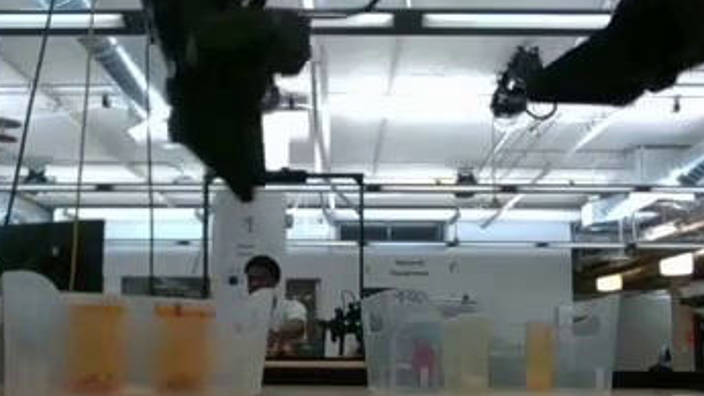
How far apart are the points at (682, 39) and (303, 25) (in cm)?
25.5
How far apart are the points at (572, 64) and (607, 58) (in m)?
0.02
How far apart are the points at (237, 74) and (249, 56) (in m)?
0.02
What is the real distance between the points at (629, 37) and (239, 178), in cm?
29.4
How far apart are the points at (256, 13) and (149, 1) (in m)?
0.11
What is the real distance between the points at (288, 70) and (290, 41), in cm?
3.9
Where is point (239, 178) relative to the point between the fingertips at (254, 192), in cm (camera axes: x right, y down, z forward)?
-1.4, -1.4, 2.2
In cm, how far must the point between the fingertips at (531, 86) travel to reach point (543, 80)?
3.1
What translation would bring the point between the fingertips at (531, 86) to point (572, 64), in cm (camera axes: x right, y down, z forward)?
1.7, -0.4, -4.0
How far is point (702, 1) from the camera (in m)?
0.40
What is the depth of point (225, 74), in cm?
43.5
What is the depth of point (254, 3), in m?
0.41
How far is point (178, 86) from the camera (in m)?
0.49
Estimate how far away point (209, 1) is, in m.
0.47
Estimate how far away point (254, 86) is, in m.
0.45
